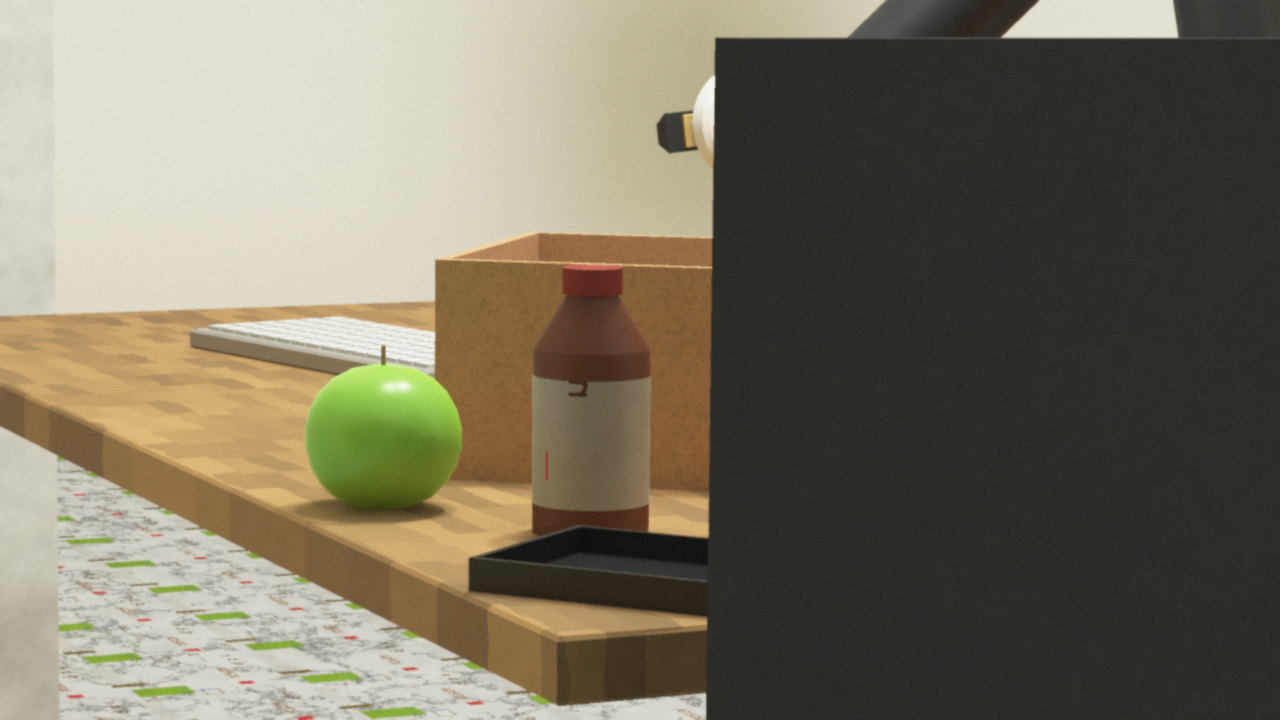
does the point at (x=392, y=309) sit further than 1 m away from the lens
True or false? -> true
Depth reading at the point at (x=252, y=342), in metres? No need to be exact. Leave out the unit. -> 2.4
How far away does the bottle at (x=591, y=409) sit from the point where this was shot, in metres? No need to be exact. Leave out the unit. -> 1.7
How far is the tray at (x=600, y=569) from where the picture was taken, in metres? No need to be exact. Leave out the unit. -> 1.6
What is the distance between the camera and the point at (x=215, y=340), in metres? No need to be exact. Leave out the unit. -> 2.5
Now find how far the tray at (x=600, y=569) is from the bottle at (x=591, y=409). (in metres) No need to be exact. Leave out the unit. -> 0.1
